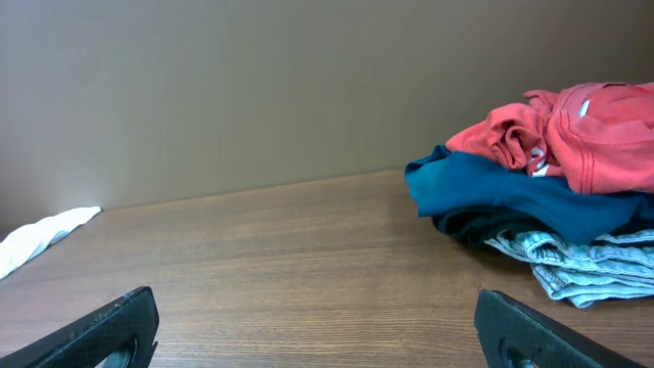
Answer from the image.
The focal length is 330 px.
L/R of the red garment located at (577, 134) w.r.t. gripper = right
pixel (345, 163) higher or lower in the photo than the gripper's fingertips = higher
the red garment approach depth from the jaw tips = 22.6cm
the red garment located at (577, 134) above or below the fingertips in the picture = above
